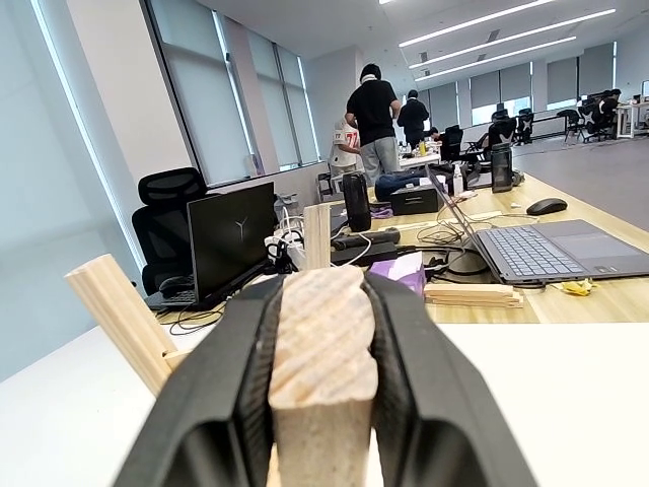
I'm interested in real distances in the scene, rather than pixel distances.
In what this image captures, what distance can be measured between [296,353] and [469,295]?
0.501 meters

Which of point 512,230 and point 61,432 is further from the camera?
point 512,230

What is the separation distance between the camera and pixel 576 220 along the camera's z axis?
29.79 inches

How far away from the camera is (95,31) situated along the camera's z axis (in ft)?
4.845

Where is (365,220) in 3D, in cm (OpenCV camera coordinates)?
(15.3, -14.7, 113.7)

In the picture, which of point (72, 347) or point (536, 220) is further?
point (536, 220)

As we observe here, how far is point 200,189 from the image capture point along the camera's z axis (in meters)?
1.628

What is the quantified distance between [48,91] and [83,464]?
197.5cm

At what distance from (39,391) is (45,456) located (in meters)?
0.201

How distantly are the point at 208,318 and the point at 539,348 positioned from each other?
58.9 cm

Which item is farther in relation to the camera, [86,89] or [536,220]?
[86,89]

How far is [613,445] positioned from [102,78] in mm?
2105

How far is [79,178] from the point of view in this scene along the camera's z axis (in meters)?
1.663

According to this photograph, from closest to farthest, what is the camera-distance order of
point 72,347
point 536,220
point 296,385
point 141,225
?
point 296,385 → point 72,347 → point 536,220 → point 141,225

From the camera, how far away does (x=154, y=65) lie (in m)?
1.768

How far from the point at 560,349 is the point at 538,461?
0.163m

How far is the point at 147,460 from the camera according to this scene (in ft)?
0.158

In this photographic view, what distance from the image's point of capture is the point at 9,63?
4.564 feet

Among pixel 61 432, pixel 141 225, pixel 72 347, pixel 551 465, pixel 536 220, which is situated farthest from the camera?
pixel 141 225

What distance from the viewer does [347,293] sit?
84 mm

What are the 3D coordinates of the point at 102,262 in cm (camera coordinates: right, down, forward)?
(-17.9, 0.1, 24.9)

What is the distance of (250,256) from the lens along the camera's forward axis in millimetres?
878

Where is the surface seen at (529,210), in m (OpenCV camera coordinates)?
(0.611, -0.148, 0.917)
